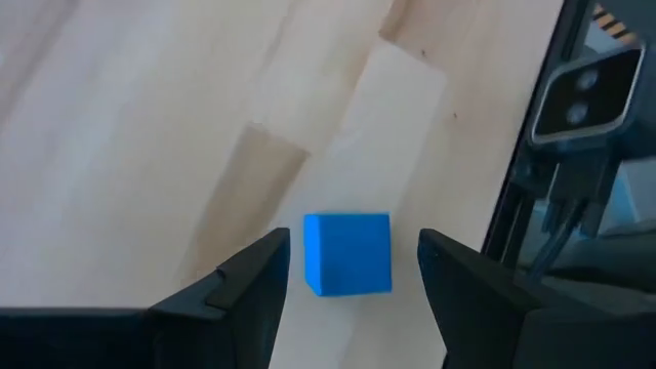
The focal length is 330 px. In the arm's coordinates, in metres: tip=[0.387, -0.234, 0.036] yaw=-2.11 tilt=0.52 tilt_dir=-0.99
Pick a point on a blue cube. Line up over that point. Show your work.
Blue cube: at (349, 254)
Going straight down, the gripper lands at: (351, 244)
Error right in the picture ≈ -0.001 m
Error up in the picture ≈ -0.003 m
Picture right, in the arm's axes = (cos(yaw), sin(yaw)) = (cos(-2.11), sin(-2.11)) = (-0.513, -0.858)
Picture up, in the arm's axes = (-sin(yaw), cos(yaw)) = (0.858, -0.513)
Move = error right · picture right + error up · picture up = -0.001 · (-0.513, -0.858) + (-0.003) · (0.858, -0.513) = (-0.002, 0.002) m
Target = tip + move = (0.387, -0.234) + (-0.002, 0.002) = (0.385, -0.232) m
Distance to move = √((-0.002)² + 0.002²) = 0.003 m
Lined up to begin with (within 0.02 m)? 0.003 < 0.02, so yes
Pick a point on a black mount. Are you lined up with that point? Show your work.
Black mount: at (588, 87)
Going straight down, the gripper lands at: (351, 244)
Error right in the picture ≈ 0.107 m
Error up in the picture ≈ 0.066 m
Picture right, in the arm's axes = (cos(yaw), sin(yaw)) = (cos(-2.11), sin(-2.11)) = (-0.513, -0.858)
Picture up, in the arm's axes = (-sin(yaw), cos(yaw)) = (0.858, -0.513)
Move = error right · picture right + error up · picture up = 0.107 · (-0.513, -0.858) + 0.066 · (0.858, -0.513) = (0.002, -0.126) m
Target = tip + move = (0.387, -0.234) + (0.002, -0.126) = (0.389, -0.360) m
Distance to move = √(0.002² + (-0.126)²) = 0.126 m
Lined up (within 0.02 m)? 0.126 ≥ 0.02, so no
